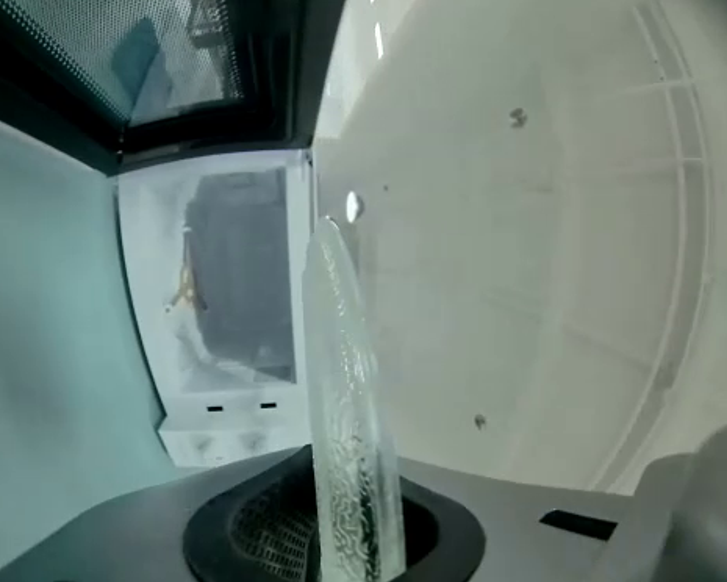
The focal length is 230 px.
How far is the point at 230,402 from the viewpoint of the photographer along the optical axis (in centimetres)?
27.4

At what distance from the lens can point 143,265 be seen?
0.24m

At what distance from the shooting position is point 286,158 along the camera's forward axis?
0.24 metres

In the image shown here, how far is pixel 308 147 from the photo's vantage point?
0.24m

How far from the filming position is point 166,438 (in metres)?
0.22

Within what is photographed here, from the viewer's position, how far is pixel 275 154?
23.3 centimetres

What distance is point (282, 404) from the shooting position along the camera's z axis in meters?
0.30

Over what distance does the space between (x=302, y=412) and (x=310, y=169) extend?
318mm

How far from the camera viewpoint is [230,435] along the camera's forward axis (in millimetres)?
249

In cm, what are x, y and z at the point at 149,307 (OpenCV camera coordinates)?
(-29.3, 1.2, 24.7)

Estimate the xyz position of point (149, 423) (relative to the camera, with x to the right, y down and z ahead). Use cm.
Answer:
(-29.5, 17.6, 21.2)

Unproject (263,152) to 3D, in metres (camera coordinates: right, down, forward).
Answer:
(-0.101, -0.154, 0.228)

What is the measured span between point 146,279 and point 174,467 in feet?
0.97

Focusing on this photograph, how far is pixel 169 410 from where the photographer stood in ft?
0.81
